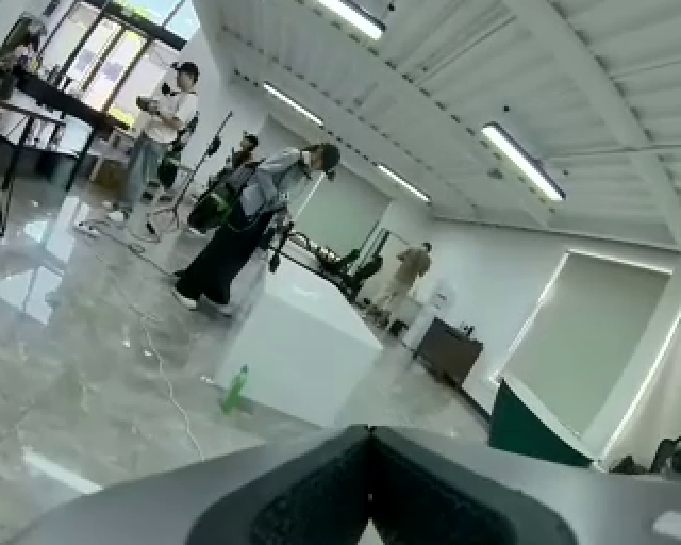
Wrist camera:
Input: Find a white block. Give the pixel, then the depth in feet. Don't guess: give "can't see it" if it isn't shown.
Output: (294, 352), 5.2 ft
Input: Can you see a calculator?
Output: nope
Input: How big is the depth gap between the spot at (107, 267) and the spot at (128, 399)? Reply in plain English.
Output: The spot at (107, 267) sits 2.9 ft further back.
